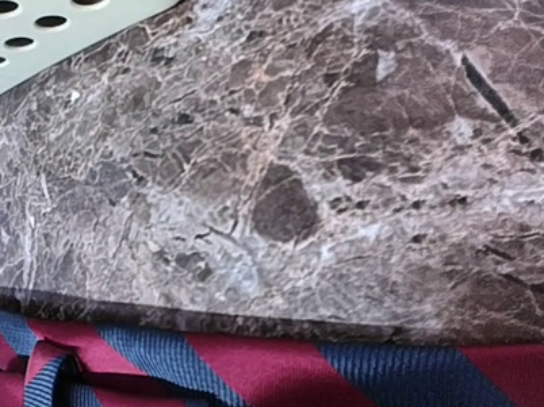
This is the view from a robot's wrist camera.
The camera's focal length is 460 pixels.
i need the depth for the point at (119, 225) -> Approx. 4.8 inches.
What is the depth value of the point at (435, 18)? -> Approx. 3.4 inches.
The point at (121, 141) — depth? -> Approx. 4.8 inches.
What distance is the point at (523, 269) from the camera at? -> Approx. 3.1 inches.
